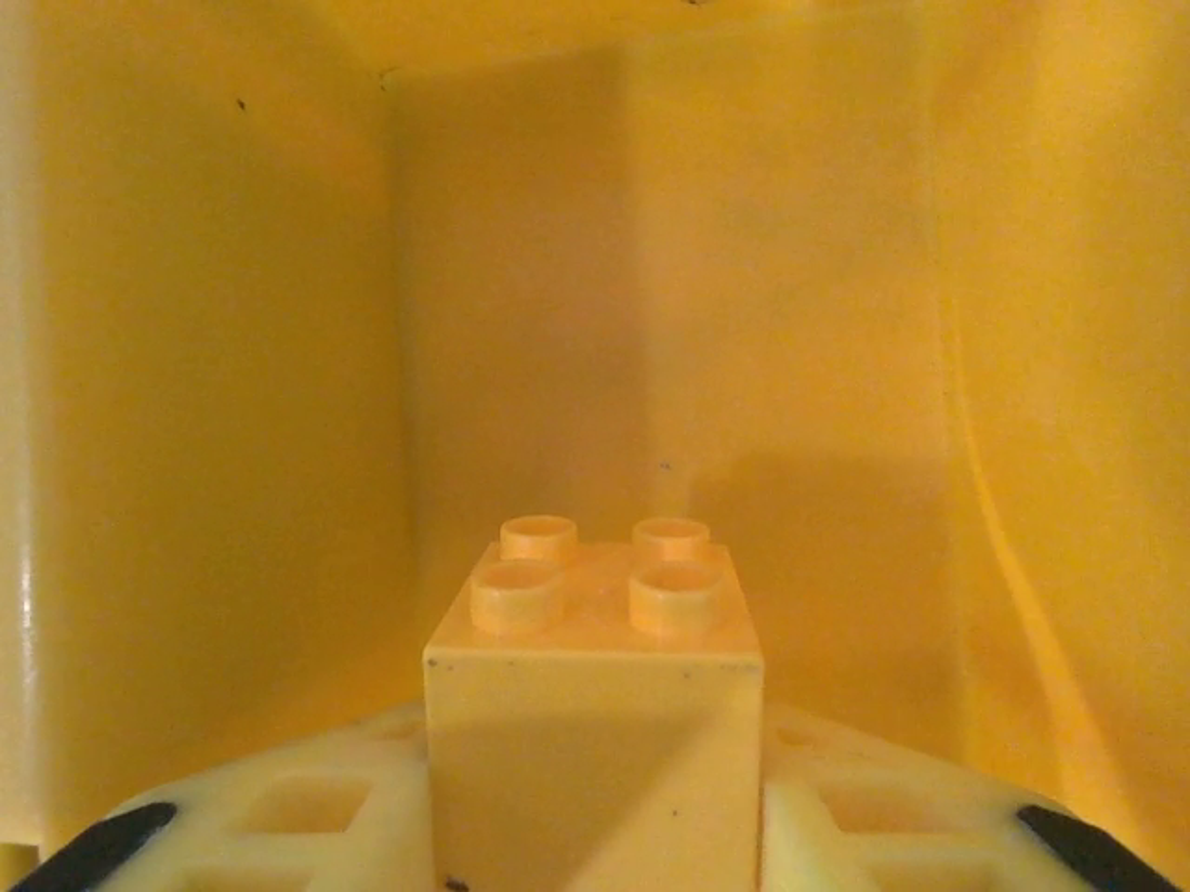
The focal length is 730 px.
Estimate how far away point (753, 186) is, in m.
0.129
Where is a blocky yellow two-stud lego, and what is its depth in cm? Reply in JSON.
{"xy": [597, 669], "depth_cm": 6.9}
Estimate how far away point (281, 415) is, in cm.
10.6
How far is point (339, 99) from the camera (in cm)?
12.4
